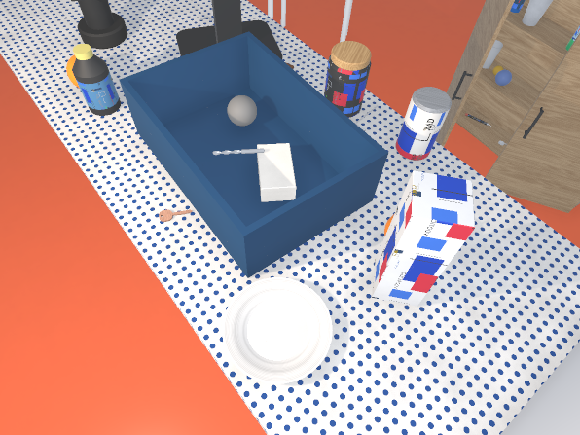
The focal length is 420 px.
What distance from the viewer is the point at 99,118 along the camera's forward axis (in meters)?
0.820

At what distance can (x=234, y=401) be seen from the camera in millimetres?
1327

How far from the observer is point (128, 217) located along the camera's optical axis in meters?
0.689

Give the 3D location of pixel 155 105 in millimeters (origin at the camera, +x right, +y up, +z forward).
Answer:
(-247, 205, 770)

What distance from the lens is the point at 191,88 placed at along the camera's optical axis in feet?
2.602

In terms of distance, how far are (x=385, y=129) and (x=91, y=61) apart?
1.835 feet

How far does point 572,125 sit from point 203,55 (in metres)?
1.403

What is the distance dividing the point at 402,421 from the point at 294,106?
0.544 meters

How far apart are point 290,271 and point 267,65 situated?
396 millimetres

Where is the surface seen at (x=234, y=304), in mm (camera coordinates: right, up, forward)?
(-80, -124, 591)

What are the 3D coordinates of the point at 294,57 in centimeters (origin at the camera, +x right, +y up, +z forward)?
(1.0, 36.2, 95.8)

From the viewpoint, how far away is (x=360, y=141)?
0.658 metres

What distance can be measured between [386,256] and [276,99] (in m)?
0.412

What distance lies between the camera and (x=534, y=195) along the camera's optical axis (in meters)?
1.816

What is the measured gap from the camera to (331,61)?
772 mm

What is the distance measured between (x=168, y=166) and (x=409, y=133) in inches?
16.73

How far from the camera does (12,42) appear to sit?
0.948 meters

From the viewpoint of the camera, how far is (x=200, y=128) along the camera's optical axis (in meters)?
0.810
